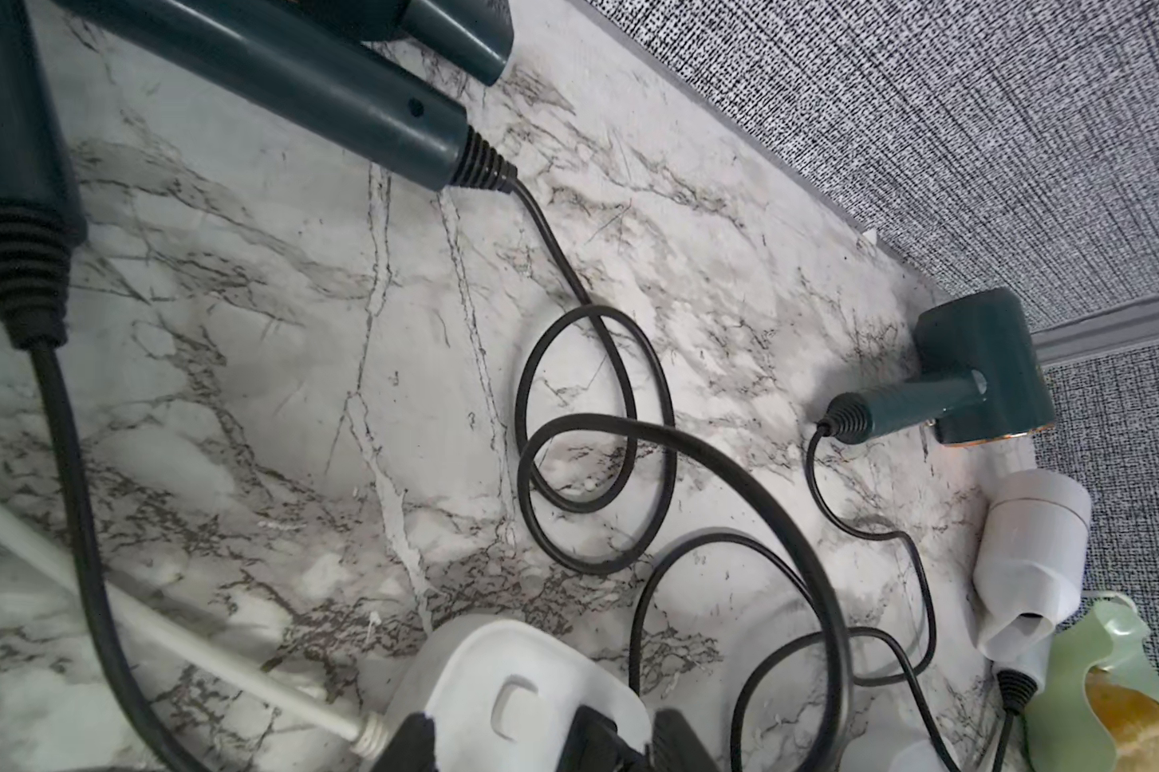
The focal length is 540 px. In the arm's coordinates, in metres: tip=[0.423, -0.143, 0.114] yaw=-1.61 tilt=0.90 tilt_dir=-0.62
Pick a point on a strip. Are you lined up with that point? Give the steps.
Strip: at (492, 656)
Where the gripper would land if lowered straight down: (422, 688)
Error right in the picture ≈ 0.018 m
Error up in the picture ≈ 0.007 m
Picture right, in the arm's axes = (cos(yaw), sin(yaw)) = (cos(-1.61), sin(-1.61)) = (-0.039, -0.999)
Picture up, in the arm's axes = (-sin(yaw), cos(yaw)) = (0.999, -0.039)
Move = error right × picture right + error up × picture up = 0.018 × (-0.039, -0.999) + 0.007 × (0.999, -0.039) = (0.006, -0.018) m
Target = tip + move = (0.423, -0.143) + (0.006, -0.018) = (0.429, -0.161) m
Length of the move = √(0.006² + (-0.018)²) = 0.019 m
Lined up (within 0.02 m)? 0.019 < 0.02, so yes
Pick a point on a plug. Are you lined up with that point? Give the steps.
Plug: at (600, 760)
Where the gripper would land if lowered straight down: (422, 688)
Error right in the picture ≈ 0.044 m
Error up in the picture ≈ -0.018 m
Picture right, in the arm's axes = (cos(yaw), sin(yaw)) = (cos(-1.61), sin(-1.61)) = (-0.039, -0.999)
Picture up, in the arm's axes = (-sin(yaw), cos(yaw)) = (0.999, -0.039)
Move = error right × picture right + error up × picture up = 0.044 × (-0.039, -0.999) + (-0.018) × (0.999, -0.039) = (-0.020, -0.043) m
Target = tip + move = (0.423, -0.143) + (-0.020, -0.043) = (0.403, -0.186) m
Length of the move = √((-0.020)² + (-0.043)²) = 0.047 m
Lined up (within 0.02 m)? 0.047 ≥ 0.02, so no
